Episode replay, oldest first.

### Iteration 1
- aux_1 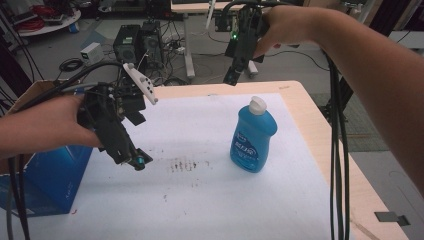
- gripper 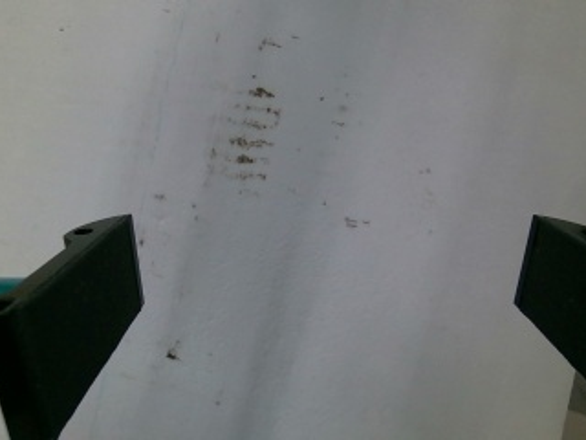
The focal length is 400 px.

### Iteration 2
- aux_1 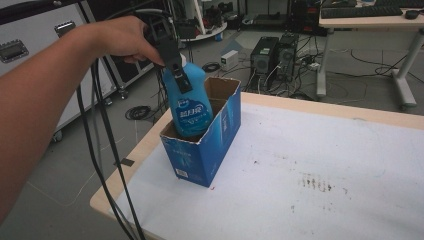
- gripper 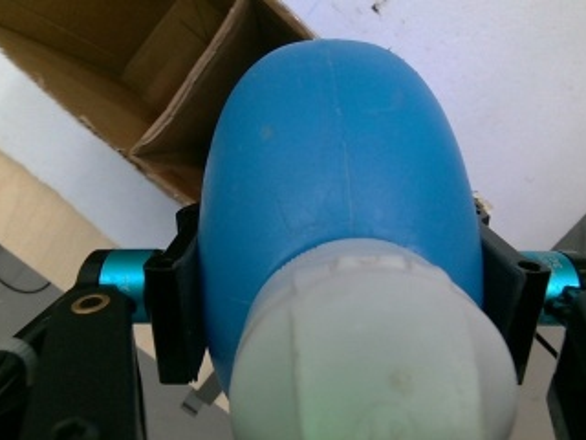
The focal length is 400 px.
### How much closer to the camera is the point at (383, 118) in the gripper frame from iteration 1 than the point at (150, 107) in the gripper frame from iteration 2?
8cm

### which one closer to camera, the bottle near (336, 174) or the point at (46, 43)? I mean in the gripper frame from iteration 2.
the bottle near (336, 174)

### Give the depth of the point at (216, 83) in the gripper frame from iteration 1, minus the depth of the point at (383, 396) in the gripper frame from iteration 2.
21cm

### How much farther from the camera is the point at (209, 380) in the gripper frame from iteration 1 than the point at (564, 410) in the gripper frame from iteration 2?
18cm

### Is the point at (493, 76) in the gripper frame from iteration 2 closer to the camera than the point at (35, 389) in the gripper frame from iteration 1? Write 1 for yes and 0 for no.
0

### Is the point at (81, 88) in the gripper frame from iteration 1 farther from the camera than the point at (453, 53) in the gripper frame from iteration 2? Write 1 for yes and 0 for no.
0

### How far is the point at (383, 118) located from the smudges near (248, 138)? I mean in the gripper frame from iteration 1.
9cm

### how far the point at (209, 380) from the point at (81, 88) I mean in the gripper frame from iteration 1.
21cm

